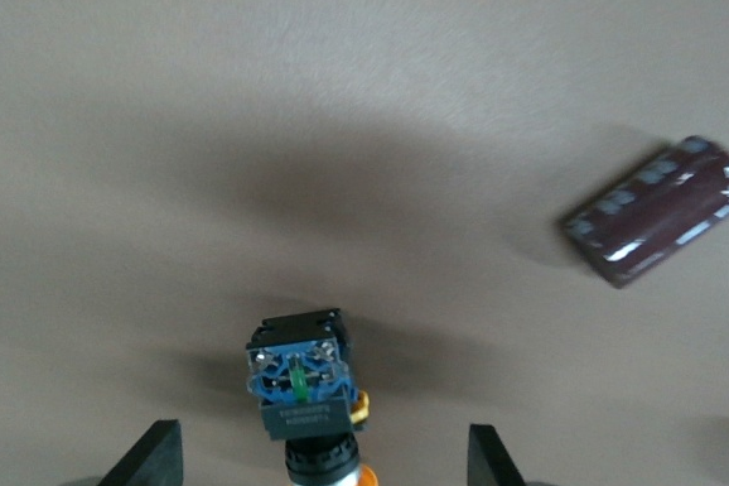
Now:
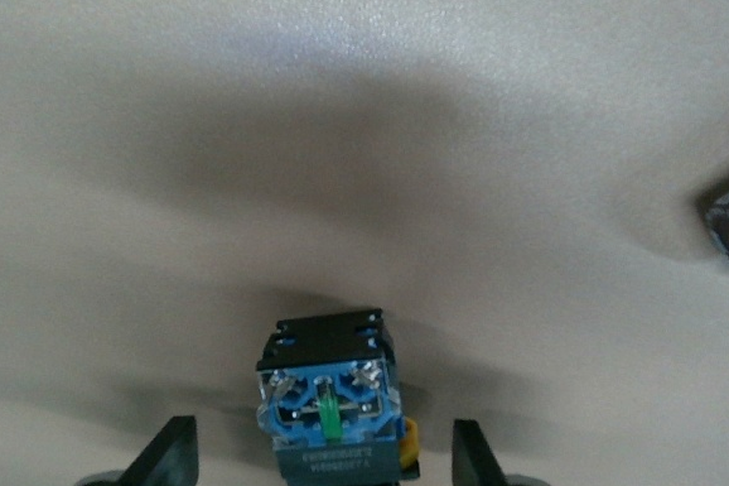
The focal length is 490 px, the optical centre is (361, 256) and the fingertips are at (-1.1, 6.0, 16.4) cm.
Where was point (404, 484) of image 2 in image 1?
[356, 435]
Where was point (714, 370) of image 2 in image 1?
[590, 351]
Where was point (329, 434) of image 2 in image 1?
[298, 396]
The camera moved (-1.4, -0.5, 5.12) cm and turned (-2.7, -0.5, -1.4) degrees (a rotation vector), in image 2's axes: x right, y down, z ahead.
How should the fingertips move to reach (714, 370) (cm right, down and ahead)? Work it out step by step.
Same point in image 1: (590, 351)
Lens distortion: small
With the camera's turn undone = (590, 351) rotated by (2.7, 0.5, 1.4) degrees = (591, 333)
Parallax in x = 591 - 714 = -123 px
Pixels from centre = 591 - 361 = 230 px
Depth = (focal length * move right - pixels from centre * move ahead) / parallax = (490 * (-1.4) - 230 * 5.12) / (-123) = (-686 - 1177.6) / (-123) = -1863.6 / (-123) = 15.2 cm
Right of the camera ≈ 11.1 cm
Down from the camera ≈ 3.6 cm
Offset = (right, down, depth) - fingertips = (11.1, 3.6, 15.2) - (-1.1, 6.0, 16.4) = (12.2, -2.4, -1.2) cm
If I closed now, would that point be between the fingertips? no
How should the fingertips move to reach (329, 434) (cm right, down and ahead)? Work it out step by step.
Same point in image 1: (298, 396)
Lens distortion: small
With the camera's turn undone = (298, 396) rotated by (2.7, 0.5, 1.4) degrees = (300, 370)
Parallax in y = 370 - 434 = -64 px
Pixels from centre = 370 - 256 = 114 px
Depth = (focal length * move down - pixels from centre * move ahead) / parallax = (490 * (-0.5) - 114 * 5.12) / (-64) = (-245 - 583.68) / (-64) = -828.68 / (-64) = 12.9 cm
Right of the camera = (x - centre x) * depth / focal length = (329 - 361) * 12.9 / 490 = -0.8 cm
Down from the camera = (y - centre y) * depth / focal length = (434 - 256) * 12.9 / 490 = 4.7 cm
Offset = (right, down, depth) - fingertips = (-0.8, 4.7, 12.9) - (-1.1, 6.0, 16.4) = (0.3, -1.3, -3.5) cm
If I closed now, would that point be between the fingertips? maybe
